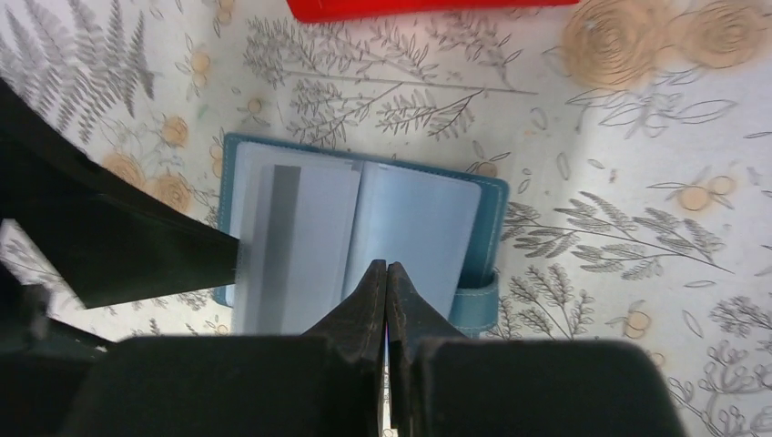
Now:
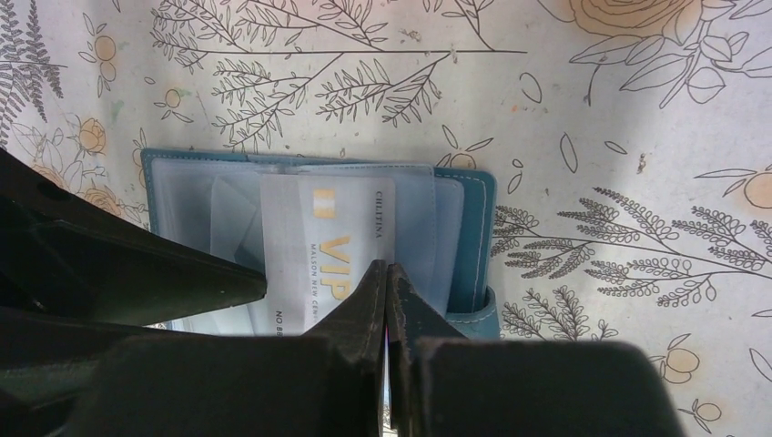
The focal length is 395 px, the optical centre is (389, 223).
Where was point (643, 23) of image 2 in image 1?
[615, 81]
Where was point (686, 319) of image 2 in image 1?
[642, 289]
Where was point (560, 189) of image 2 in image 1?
[556, 192]
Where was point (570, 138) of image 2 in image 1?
[564, 156]
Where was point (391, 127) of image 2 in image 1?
[434, 139]
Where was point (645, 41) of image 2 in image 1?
[617, 93]
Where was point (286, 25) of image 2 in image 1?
[359, 58]
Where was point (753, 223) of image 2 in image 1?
[684, 220]
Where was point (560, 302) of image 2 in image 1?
[553, 276]
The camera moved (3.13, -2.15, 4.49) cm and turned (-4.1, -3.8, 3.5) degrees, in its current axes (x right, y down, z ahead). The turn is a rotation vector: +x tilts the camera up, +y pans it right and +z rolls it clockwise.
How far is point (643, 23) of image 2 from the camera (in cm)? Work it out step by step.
In image 1: (615, 81)
Lens distortion: small
Corrected for the turn = (615, 81) rotated by (4.1, 3.8, -3.5) degrees = (648, 26)
Parallax in x = 648 - 643 = 5 px, too small to triangulate
Depth ≈ 11.4 cm
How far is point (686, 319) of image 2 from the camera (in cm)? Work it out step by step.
In image 1: (642, 289)
Lens distortion: small
Corrected for the turn = (642, 289) rotated by (4.1, 3.8, -3.5) degrees = (681, 246)
Parallax in y = 246 - 319 = -73 px
Pixels from centre = 246 - 223 = 23 px
Depth = (focal length × move down - pixels from centre × move ahead) / parallax = (395 × (-2.15) - 23 × 4.49) / (-73) = (-849.25 - 103.27) / (-73) = -952.52 / (-73) = 13.0 cm
